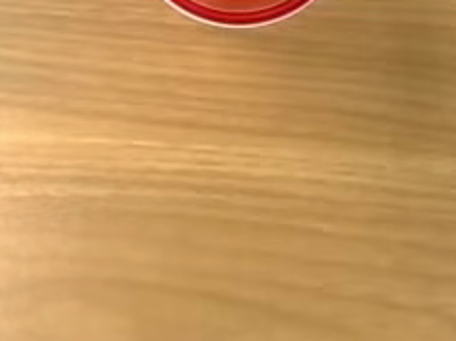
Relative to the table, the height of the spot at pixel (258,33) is 0.000 m.
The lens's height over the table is 0.328 m.
